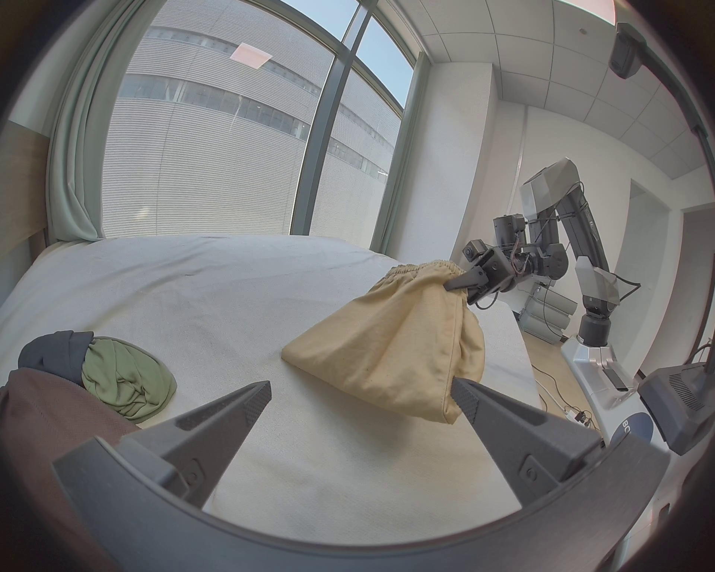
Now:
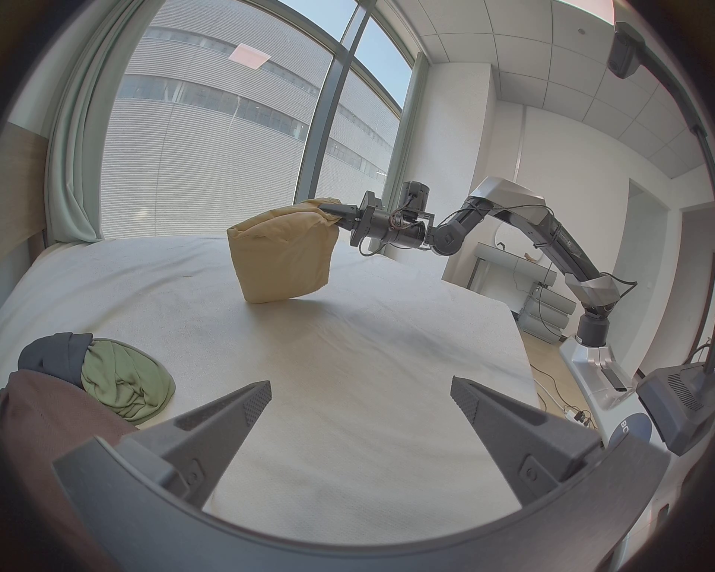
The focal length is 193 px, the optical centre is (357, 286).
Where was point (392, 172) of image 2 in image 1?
[393, 172]
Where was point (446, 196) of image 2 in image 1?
[447, 195]
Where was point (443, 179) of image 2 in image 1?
[444, 179]
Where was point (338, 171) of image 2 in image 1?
[339, 171]
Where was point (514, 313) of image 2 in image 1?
[515, 313]
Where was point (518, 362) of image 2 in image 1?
[519, 362]
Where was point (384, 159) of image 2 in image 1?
[385, 159]
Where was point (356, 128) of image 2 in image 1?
[357, 127]
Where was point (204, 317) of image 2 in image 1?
[205, 317]
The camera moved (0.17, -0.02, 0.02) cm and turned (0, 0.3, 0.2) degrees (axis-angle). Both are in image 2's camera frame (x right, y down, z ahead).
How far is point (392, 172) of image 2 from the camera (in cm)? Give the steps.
Same point in image 1: (393, 172)
Lens distortion: too large to triangulate
Depth ~ 184.4 cm
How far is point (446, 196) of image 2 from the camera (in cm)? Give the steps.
Same point in image 1: (447, 195)
Lens distortion: too large to triangulate
Depth ~ 178.2 cm
